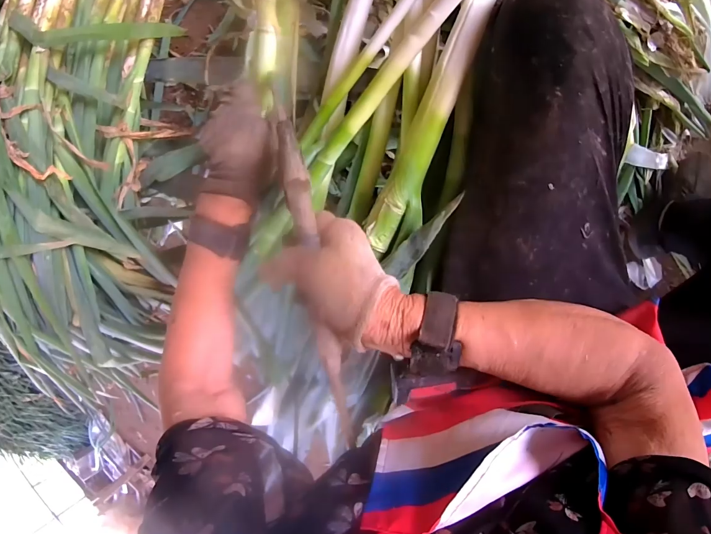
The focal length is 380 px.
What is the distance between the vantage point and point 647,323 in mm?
260

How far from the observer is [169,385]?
31.9 centimetres

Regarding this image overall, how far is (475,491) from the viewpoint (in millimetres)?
187

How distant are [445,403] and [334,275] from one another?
161mm

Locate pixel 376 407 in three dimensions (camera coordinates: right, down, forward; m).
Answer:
(0.027, 0.159, 0.416)

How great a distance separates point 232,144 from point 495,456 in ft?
1.09

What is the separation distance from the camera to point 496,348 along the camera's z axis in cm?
25.5

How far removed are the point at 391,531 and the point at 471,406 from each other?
143 mm

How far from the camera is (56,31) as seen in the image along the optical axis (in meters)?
0.30

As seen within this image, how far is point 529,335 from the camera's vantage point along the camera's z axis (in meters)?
0.25

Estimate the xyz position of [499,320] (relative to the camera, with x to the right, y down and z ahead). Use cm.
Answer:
(10.3, 3.7, 25.5)

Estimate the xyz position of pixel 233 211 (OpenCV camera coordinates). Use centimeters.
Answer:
(-11.2, -5.2, 33.7)

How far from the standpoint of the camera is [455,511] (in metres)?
0.18

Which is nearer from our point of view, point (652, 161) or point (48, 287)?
point (48, 287)

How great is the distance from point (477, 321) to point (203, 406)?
0.25 meters

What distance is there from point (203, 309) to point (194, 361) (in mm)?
51

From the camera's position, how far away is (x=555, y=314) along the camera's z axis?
24.6cm

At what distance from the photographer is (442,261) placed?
1.135ft

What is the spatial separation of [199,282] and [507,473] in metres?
0.31
